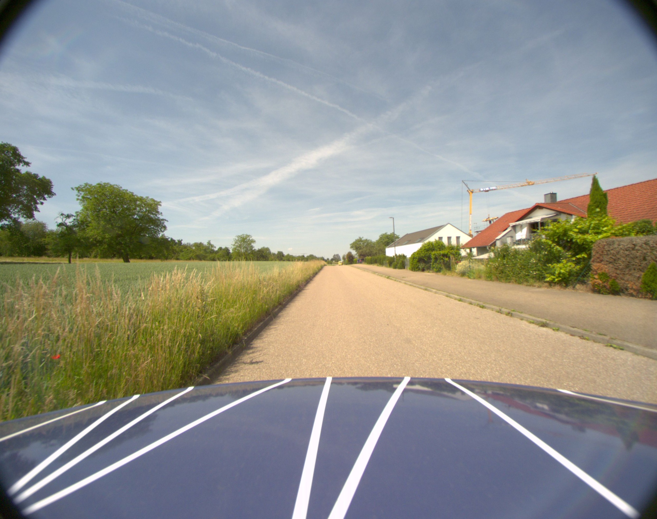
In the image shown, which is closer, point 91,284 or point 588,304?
point 588,304

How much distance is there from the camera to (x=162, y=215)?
157 ft

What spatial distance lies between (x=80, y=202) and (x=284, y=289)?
179ft

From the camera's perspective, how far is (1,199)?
35.1m

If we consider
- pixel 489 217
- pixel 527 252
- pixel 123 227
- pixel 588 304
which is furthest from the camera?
pixel 489 217

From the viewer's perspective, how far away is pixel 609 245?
6.78 m

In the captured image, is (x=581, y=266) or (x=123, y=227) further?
(x=123, y=227)

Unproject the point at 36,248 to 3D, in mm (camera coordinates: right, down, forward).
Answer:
(-90636, -4130, 71189)

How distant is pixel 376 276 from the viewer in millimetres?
21004

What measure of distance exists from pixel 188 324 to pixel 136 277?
10.6 metres

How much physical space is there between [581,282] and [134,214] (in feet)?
191

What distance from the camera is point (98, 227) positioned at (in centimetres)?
3958

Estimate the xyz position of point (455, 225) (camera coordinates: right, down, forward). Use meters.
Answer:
(19.82, -5.70, 36.48)

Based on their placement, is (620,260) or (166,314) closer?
(166,314)

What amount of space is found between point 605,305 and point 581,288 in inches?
71.3

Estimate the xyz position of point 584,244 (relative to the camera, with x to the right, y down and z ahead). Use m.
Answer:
(8.24, -0.58, 7.47)

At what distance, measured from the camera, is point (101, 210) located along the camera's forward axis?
42115 mm

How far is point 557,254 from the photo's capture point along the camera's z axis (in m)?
8.22

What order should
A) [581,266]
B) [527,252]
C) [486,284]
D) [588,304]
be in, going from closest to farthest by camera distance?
1. [588,304]
2. [581,266]
3. [527,252]
4. [486,284]

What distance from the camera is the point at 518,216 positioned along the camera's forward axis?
945 inches

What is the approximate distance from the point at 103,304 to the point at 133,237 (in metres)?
50.7

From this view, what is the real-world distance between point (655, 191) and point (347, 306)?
2242cm

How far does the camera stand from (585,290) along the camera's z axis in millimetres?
7463
